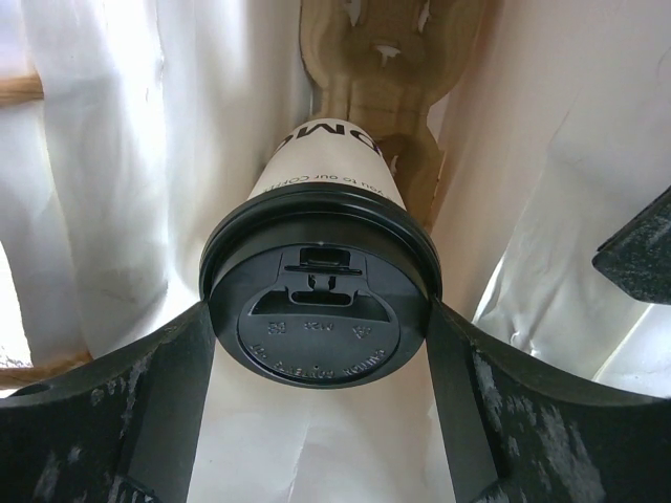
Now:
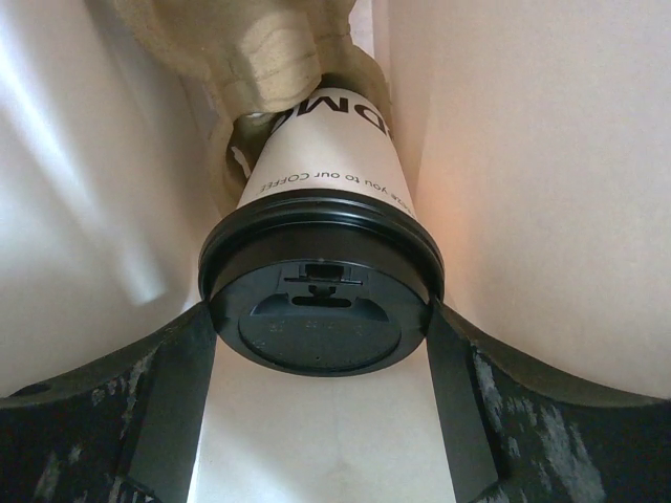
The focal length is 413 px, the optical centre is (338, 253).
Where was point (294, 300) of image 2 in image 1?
moved
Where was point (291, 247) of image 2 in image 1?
moved
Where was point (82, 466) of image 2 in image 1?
on the gripper
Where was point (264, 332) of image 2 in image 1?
moved
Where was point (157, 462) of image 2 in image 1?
on the gripper
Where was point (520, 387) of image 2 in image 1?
on the gripper
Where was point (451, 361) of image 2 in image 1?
on the gripper
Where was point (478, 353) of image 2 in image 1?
on the gripper
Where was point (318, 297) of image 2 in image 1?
moved
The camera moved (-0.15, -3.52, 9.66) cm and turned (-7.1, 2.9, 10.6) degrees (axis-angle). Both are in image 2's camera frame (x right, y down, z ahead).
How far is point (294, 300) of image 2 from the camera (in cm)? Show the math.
In image 1: it moved, so can't triangulate
Depth ≈ 13.0 cm
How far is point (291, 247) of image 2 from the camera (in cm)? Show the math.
In image 1: it moved, so can't triangulate
Depth ≈ 12.1 cm
